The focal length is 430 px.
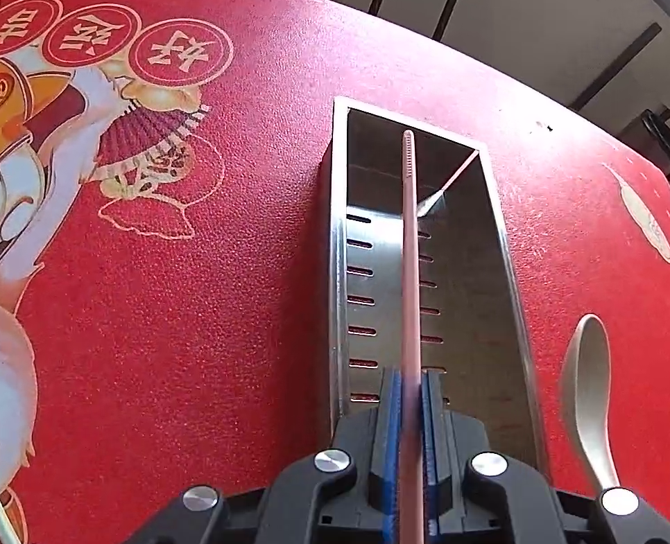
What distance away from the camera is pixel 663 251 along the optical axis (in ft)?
1.18

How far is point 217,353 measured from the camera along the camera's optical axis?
0.569ft

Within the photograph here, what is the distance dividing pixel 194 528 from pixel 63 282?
0.469ft

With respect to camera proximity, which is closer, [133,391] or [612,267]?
[133,391]

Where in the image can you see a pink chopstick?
(409,253)

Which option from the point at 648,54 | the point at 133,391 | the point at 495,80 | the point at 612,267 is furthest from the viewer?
the point at 648,54

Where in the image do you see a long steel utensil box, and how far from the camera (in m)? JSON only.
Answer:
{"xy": [497, 253], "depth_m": 0.204}

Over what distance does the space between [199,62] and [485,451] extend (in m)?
0.27

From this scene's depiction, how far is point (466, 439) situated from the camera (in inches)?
3.47

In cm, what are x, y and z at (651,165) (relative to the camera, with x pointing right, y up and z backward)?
(43.5, 15.2, -46.3)

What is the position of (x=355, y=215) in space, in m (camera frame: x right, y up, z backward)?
(0.011, 0.031, -0.232)

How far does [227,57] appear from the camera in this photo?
0.26 meters

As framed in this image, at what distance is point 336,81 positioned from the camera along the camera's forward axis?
28.5 centimetres

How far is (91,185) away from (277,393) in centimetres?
13.5

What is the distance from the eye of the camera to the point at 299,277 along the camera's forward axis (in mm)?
204

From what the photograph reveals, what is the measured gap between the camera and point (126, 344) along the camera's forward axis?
0.529 ft

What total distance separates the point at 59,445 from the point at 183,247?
10.5cm

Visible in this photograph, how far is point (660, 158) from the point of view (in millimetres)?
902

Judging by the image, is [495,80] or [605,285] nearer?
[605,285]
